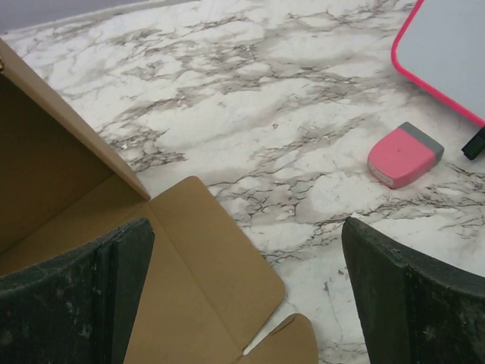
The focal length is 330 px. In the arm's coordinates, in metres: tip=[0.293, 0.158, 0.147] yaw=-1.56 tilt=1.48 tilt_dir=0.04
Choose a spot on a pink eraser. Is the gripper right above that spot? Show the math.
Pink eraser: at (405, 153)
Where the gripper would land: (295, 303)
Offset right in the image ≈ 0.105 m
Offset up in the image ≈ 0.110 m
Image right, in the arm's axes = (cos(yaw), sin(yaw)) = (cos(-1.56), sin(-1.56)) = (0.011, -1.000)
Image up, in the arm's axes = (-sin(yaw), cos(yaw)) = (1.000, 0.011)
Move = offset right × image right + offset up × image up = 0.105 × (0.011, -1.000) + 0.110 × (1.000, 0.011) = (0.111, -0.104) m
Target = tip + move = (0.293, 0.158) + (0.111, -0.104) = (0.404, 0.054) m
Length of the move = √(0.111² + (-0.104)²) = 0.152 m
Lined up (within 0.02 m)? 0.152 ≥ 0.02, so no
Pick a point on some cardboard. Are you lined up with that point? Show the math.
Cardboard: at (37, 189)
Where the gripper would land: (295, 303)
Offset right in the image ≈ -0.236 m
Offset up in the image ≈ 0.107 m
Image right, in the arm's axes = (cos(yaw), sin(yaw)) = (cos(-1.56), sin(-1.56)) = (0.011, -1.000)
Image up, in the arm's axes = (-sin(yaw), cos(yaw)) = (1.000, 0.011)
Move = offset right × image right + offset up × image up = -0.236 × (0.011, -1.000) + 0.107 × (1.000, 0.011) = (0.104, 0.237) m
Target = tip + move = (0.293, 0.158) + (0.104, 0.237) = (0.397, 0.395) m
Length of the move = √(0.104² + 0.237²) = 0.259 m
Lined up (within 0.02 m)? 0.259 ≥ 0.02, so no
